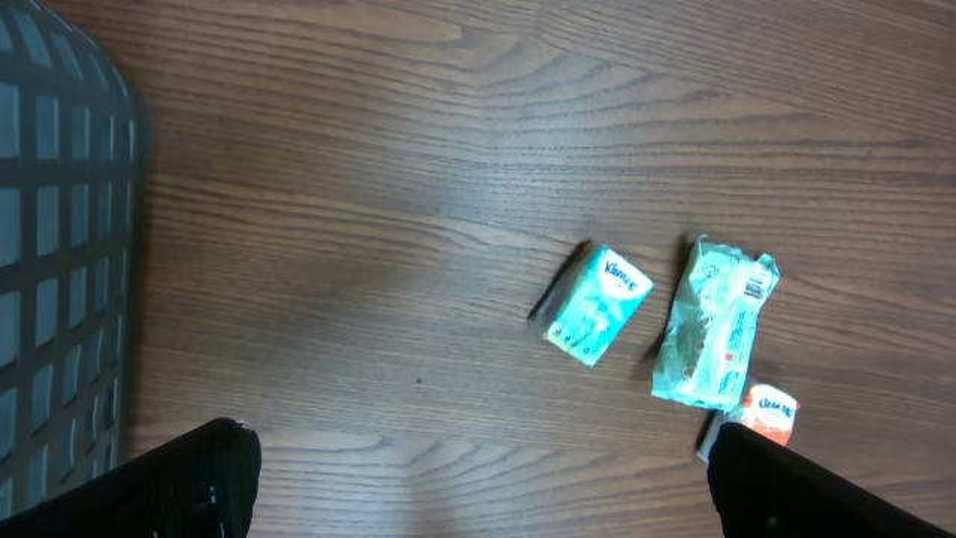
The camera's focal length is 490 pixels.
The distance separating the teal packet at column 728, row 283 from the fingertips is 305 mm.
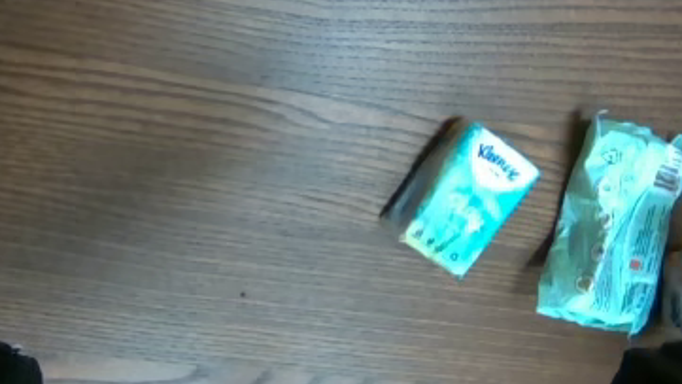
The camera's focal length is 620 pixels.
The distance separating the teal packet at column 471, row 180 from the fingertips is 243 mm.
